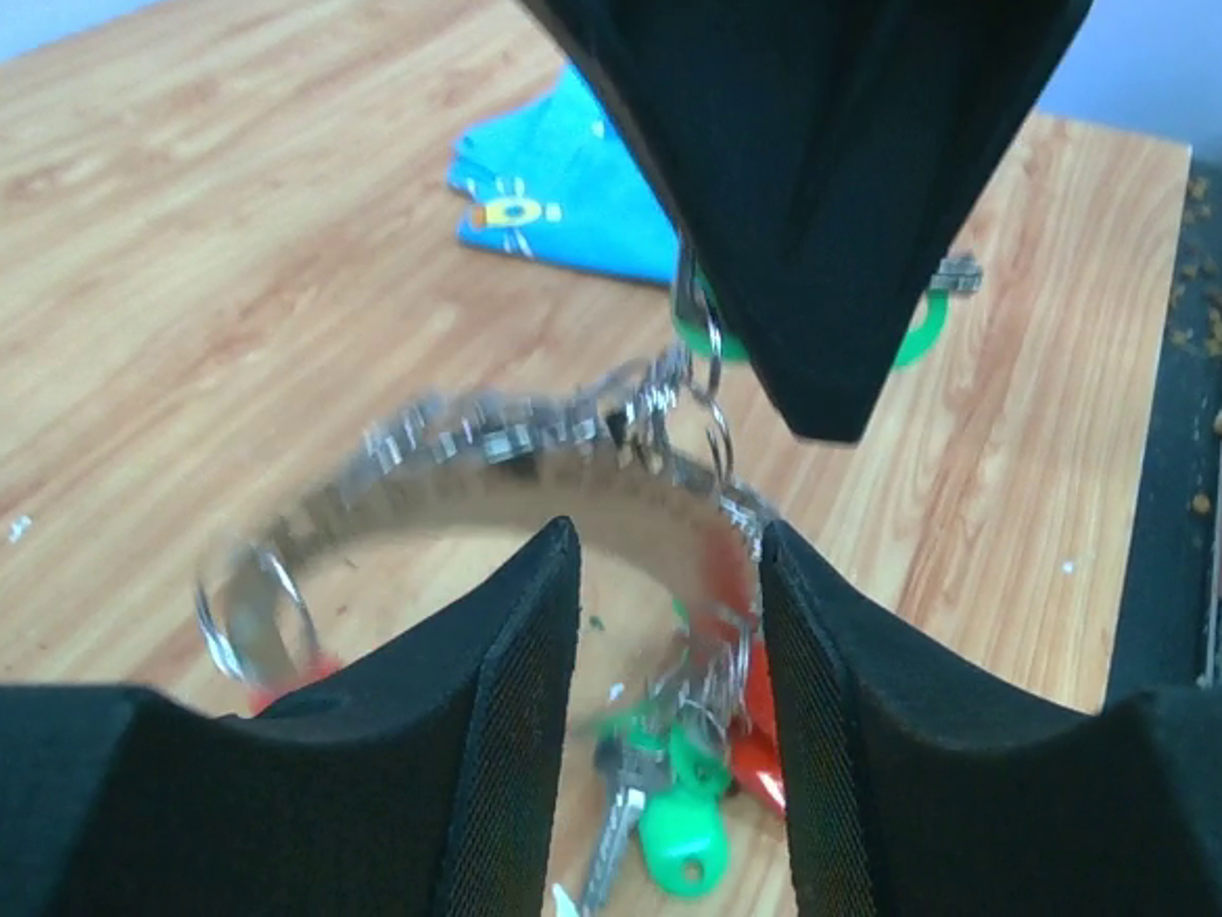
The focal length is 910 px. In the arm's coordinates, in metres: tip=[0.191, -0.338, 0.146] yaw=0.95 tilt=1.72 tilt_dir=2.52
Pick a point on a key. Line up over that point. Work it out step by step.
Key: pixel (633, 769)
Going straight down, the gripper lands at: (663, 857)
Error right in the image ≈ -0.008 m
Error up in the image ≈ 0.020 m
Image right, in the arm's axes = (cos(yaw), sin(yaw)) = (cos(0.95), sin(0.95)) = (0.582, 0.813)
Image up, in the arm's axes = (-sin(yaw), cos(yaw)) = (-0.813, 0.582)
Move = error right × image right + error up × image up = -0.008 × (0.582, 0.813) + 0.020 × (-0.813, 0.582) = (-0.021, 0.005) m
Goal = tip + move = (0.191, -0.338) + (-0.021, 0.005) = (0.170, -0.333) m
Length of the move = √((-0.021)² + 0.005²) = 0.022 m
Lined up already (within 0.02 m)? 0.022 ≥ 0.02, so no
